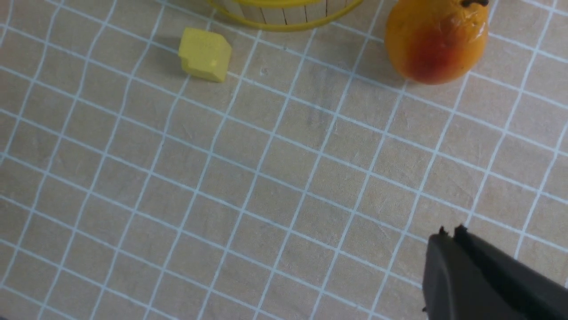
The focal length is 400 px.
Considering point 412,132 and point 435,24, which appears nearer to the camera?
point 435,24

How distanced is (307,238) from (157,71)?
0.712 ft

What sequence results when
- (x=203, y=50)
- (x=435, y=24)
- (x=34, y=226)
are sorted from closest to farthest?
(x=435, y=24), (x=203, y=50), (x=34, y=226)

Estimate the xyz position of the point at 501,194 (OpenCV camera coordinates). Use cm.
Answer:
(18.8, 2.4, 36.3)

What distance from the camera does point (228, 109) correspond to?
38.7 centimetres

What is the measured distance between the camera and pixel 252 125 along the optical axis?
38.4 centimetres

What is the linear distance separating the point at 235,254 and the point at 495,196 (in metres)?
0.242

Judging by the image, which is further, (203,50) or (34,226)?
(34,226)

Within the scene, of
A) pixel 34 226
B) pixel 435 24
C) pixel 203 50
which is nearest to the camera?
pixel 435 24

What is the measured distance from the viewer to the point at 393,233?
36.8 cm

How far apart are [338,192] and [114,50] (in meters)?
0.260

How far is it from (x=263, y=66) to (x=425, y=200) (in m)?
0.197

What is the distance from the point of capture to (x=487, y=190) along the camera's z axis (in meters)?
0.364

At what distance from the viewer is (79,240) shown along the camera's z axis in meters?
0.393

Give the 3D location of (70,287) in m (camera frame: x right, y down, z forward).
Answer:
(-0.215, 0.116, 0.391)

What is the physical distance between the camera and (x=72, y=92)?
400 mm

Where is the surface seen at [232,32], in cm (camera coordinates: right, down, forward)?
(-5.8, -13.0, 39.1)

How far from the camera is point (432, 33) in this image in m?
0.302

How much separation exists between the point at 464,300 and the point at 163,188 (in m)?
0.345

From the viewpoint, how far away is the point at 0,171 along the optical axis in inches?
15.89

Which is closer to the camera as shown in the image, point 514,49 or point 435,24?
point 435,24

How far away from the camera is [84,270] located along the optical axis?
0.391m
